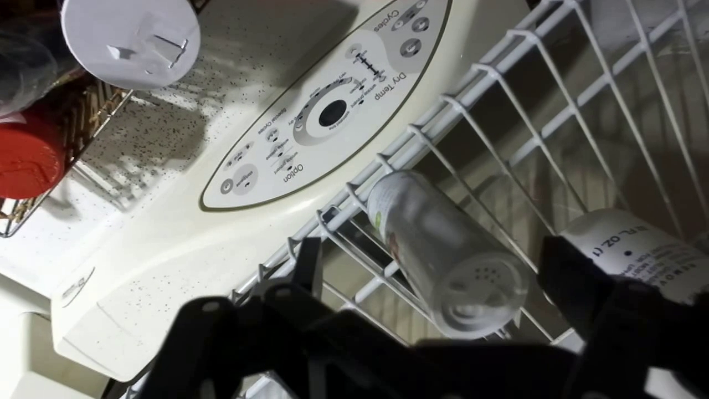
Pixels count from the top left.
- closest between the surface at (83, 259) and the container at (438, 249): the container at (438, 249)
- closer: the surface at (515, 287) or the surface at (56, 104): the surface at (515, 287)
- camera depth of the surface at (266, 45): 0.458m
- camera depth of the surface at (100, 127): 0.367m
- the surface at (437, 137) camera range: 0.223m
